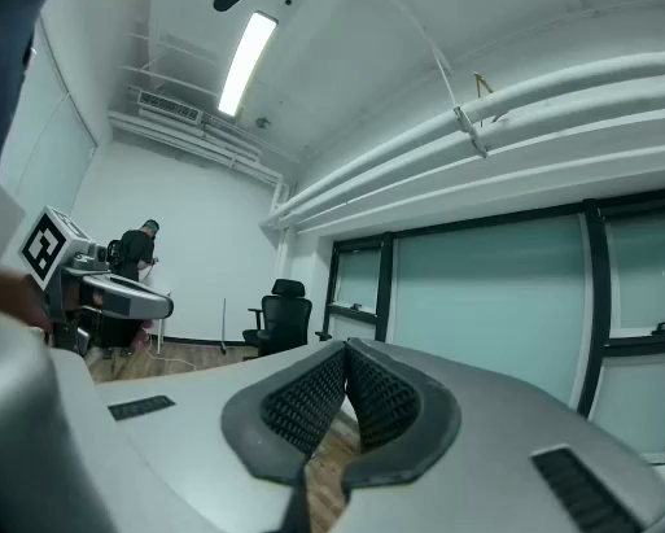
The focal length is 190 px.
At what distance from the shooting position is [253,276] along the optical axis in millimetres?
3079

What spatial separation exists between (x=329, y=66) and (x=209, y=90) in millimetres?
1561

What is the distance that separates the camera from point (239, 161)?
2.509 meters

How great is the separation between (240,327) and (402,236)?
270.0 centimetres

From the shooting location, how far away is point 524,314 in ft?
3.177

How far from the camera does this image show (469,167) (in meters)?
1.003

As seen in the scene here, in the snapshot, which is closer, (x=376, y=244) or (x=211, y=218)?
(x=376, y=244)

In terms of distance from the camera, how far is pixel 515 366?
0.957 meters

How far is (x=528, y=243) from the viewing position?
0.982m

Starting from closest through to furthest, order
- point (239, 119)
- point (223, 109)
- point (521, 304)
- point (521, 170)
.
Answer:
point (521, 170) < point (521, 304) < point (223, 109) < point (239, 119)

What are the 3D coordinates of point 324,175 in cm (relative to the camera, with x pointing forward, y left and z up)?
(257.3, 12.5, 127.0)

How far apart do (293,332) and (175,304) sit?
188.5 cm

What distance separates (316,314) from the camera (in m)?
2.540

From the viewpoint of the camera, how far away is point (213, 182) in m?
2.691

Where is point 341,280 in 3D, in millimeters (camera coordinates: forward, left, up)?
(2582, -117, -190)

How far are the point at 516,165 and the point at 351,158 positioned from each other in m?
1.738

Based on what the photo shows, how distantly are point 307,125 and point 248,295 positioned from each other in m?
2.702

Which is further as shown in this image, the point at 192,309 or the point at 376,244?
the point at 192,309

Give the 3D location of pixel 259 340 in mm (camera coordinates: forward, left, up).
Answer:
(1520, 583, -598)

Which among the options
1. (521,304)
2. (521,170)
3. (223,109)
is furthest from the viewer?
(223,109)

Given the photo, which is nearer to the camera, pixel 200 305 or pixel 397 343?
pixel 397 343

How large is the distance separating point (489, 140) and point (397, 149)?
0.530 metres

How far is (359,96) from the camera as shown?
5.798ft
